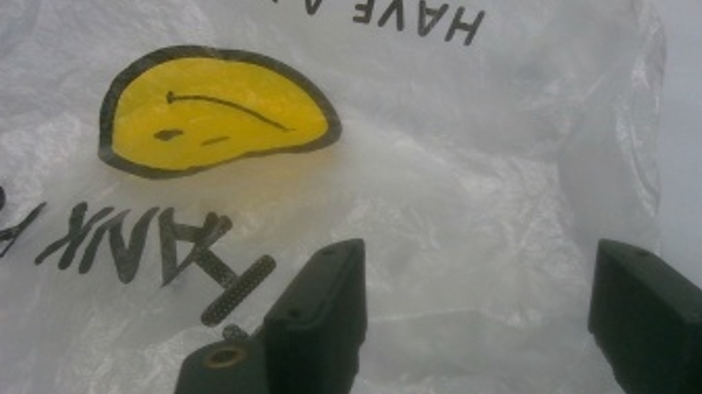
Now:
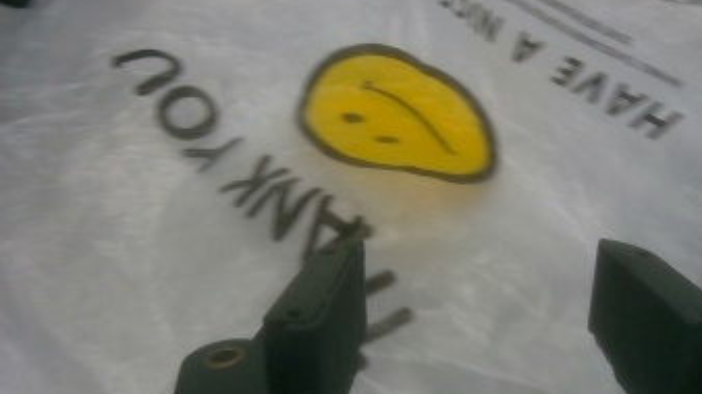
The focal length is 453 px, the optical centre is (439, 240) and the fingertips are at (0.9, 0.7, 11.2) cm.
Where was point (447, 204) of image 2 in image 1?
[302, 174]
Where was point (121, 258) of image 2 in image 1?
out of view
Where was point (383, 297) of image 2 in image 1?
[268, 283]
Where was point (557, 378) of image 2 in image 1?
[466, 295]
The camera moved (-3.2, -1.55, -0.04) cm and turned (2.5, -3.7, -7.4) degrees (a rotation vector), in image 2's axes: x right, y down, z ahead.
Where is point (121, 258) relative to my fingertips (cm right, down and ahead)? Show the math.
In image 1: out of view, so can't triangulate
Depth ≈ 19.1 cm
Right of the camera ≈ -13.6 cm
Down from the camera ≈ 0.8 cm
Offset = (right, down, depth) - fingertips = (-13.6, 0.8, 19.1) - (0.9, 0.7, 11.2) = (-14.5, 0.1, 7.9) cm
Between the fingers? no
